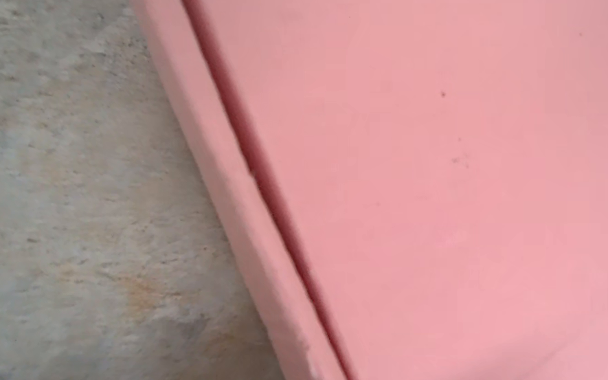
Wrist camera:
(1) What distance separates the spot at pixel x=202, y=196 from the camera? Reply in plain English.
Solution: Around 5.0 inches.
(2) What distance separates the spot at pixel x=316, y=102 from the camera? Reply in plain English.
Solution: Around 3.5 inches.
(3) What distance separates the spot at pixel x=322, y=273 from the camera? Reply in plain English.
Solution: Around 3.2 inches.
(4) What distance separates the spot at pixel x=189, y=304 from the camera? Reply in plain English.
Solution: Around 4.7 inches.
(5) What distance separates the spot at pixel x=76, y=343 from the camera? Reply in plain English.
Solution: Around 4.5 inches.
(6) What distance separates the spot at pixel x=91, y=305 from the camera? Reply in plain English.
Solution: Around 4.6 inches.
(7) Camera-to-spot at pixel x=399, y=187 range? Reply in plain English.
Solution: 3.4 inches from the camera.
